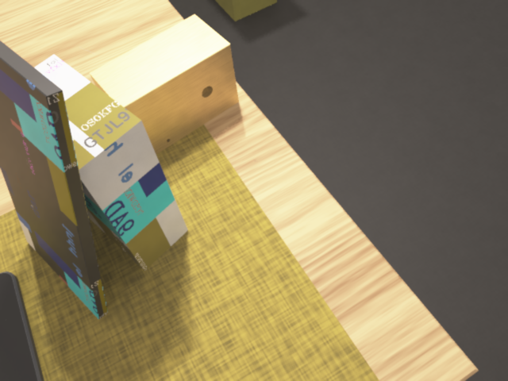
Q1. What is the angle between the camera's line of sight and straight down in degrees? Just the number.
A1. 33

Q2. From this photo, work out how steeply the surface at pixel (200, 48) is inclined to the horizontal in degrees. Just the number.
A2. 0

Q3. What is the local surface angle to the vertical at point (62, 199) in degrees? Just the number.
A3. 16

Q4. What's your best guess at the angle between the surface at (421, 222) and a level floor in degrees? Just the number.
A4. 0

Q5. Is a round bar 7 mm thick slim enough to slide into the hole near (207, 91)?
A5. yes

